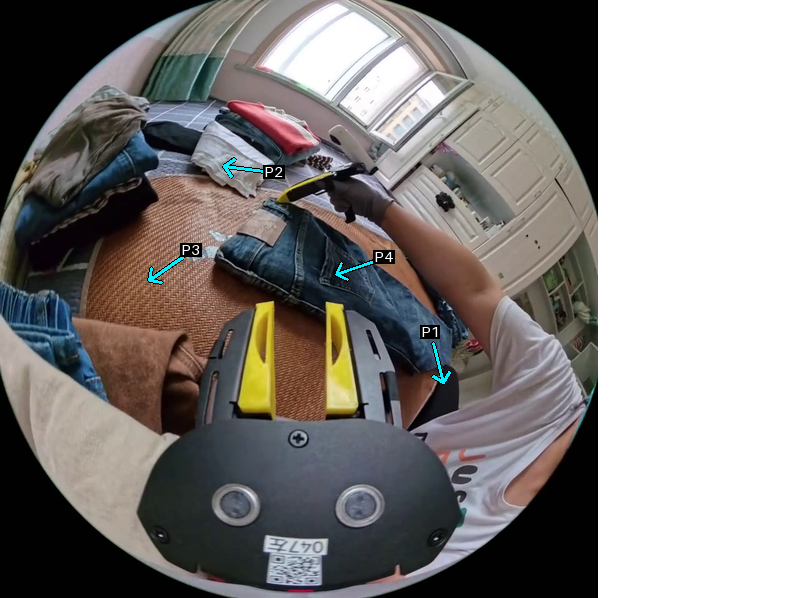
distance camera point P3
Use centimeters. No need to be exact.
~24 centimeters
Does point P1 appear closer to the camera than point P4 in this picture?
no
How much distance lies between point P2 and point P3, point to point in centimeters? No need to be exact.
~45 centimeters
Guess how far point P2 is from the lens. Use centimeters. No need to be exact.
~43 centimeters
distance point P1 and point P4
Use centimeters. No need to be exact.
~85 centimeters
